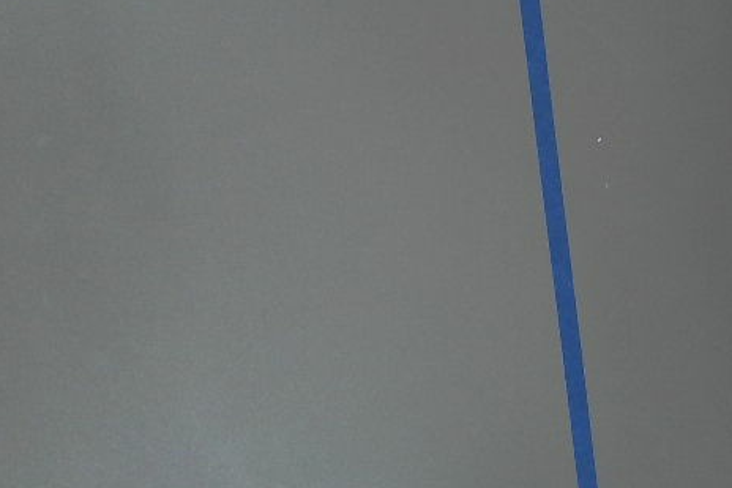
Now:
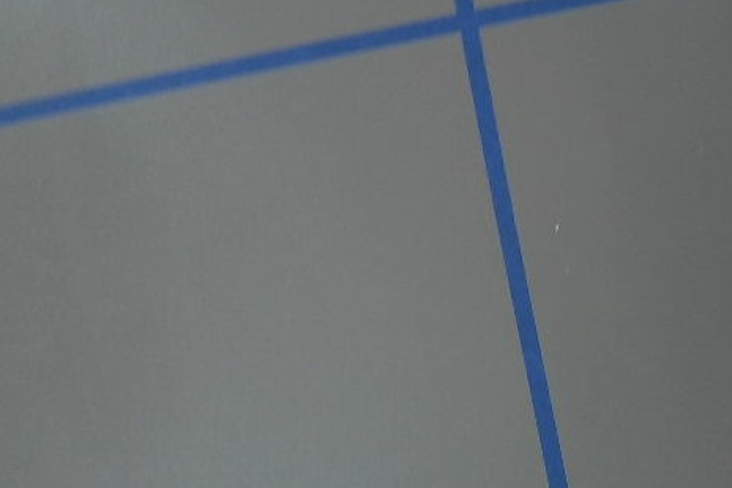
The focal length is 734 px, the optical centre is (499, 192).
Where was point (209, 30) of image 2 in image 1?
out of view
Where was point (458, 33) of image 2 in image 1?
out of view
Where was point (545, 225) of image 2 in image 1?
[585, 137]
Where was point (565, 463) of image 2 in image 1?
[587, 386]
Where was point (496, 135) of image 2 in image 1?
[541, 36]
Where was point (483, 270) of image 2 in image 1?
[517, 181]
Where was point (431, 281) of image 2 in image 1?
[461, 189]
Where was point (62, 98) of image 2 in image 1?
out of view
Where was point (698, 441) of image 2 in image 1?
[726, 371]
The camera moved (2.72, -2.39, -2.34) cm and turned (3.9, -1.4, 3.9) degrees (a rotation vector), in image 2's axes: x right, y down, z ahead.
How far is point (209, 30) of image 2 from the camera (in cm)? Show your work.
Same point in image 1: out of view, so can't triangulate
Depth ≈ 39.9 cm
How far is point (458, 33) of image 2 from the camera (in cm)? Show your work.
Same point in image 1: out of view, so can't triangulate
Depth ≈ 39.7 cm
